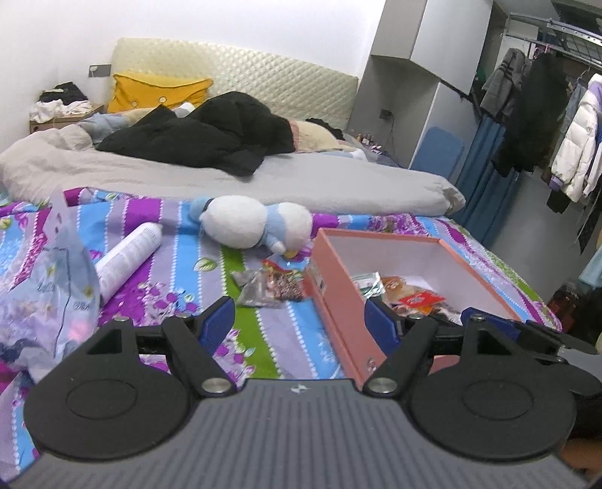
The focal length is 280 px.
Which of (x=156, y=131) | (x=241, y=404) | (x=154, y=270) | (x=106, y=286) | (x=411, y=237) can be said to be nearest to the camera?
(x=241, y=404)

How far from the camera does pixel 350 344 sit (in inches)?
15.23

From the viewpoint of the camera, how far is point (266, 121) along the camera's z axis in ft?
3.099

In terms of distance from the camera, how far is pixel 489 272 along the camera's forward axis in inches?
31.39

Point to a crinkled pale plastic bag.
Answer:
(49,293)

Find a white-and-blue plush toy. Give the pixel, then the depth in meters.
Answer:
(252, 225), 0.541 meters

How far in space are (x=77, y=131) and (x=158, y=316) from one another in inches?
30.66

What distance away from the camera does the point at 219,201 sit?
55.2cm

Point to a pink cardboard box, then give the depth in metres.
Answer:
[338,301], 0.432 metres

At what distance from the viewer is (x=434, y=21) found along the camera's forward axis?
4.503ft

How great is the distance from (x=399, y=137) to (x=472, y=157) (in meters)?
0.812

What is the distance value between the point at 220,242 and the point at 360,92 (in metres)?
2.013

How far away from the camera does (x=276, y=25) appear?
158.8cm

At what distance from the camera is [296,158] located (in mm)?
1059

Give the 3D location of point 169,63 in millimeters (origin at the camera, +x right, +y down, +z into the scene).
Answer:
(-850, -1120, 1423)

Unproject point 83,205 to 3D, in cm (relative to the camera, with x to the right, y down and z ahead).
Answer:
(-47.4, -6.6, 47.7)

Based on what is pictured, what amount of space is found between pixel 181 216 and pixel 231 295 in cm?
22.7

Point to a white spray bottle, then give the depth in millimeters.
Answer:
(128,256), 414 millimeters

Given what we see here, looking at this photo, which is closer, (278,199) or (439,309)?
(439,309)

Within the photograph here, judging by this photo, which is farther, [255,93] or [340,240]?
[255,93]

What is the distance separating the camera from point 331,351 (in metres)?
0.421
